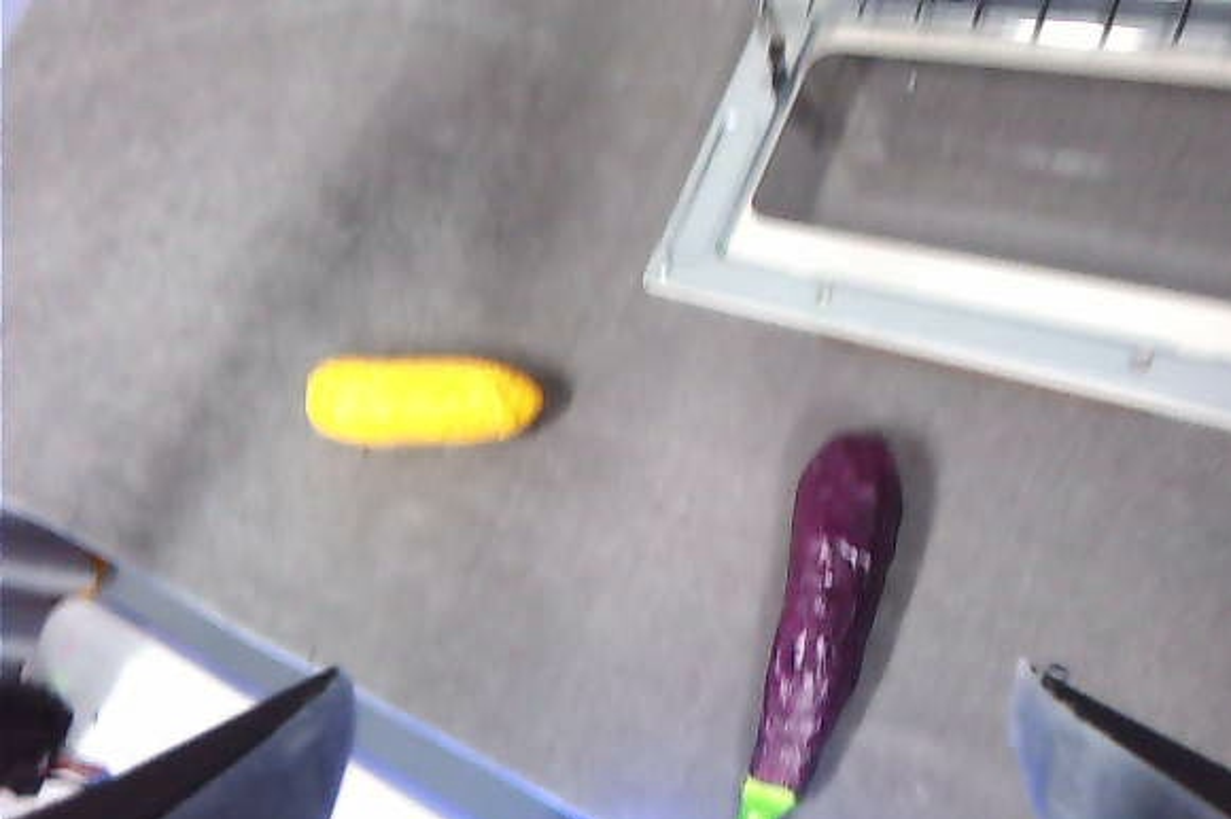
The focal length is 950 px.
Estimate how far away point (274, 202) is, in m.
0.59
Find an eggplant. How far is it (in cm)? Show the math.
Location: (845, 510)
Endpoints: (793, 807), (862, 433)
Size in pixels = sqrt((862 - 793)^2 + (807 - 433)^2) = 380 px
True size ≈ 14.8 cm
Distance from the camera = focal length * true size / size in pixels = 950 * 14.8 / 380 = 37.0 cm
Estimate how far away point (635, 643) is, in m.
0.43
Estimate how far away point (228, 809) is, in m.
0.10
